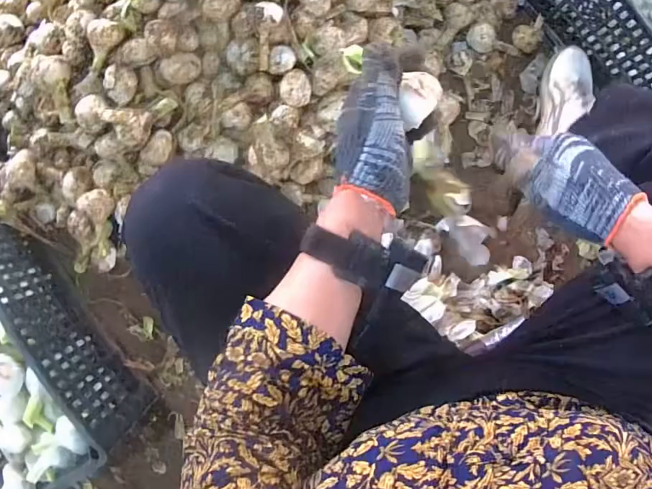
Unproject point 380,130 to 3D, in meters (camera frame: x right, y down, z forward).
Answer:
(0.039, -0.081, 0.308)

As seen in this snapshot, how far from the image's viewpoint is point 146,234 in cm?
33.9

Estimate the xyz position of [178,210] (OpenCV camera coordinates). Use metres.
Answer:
(-0.116, -0.025, 0.335)

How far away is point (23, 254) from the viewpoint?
63.2 cm

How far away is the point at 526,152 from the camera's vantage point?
285 millimetres

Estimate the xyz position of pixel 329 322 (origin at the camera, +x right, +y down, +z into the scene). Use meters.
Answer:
(0.002, 0.057, 0.318)

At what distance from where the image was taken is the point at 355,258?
32.1 cm

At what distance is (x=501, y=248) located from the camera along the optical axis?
71.9 centimetres

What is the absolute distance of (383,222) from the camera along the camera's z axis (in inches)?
13.16

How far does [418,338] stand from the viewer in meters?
0.441

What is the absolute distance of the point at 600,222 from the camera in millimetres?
259

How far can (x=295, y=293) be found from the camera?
0.318 meters
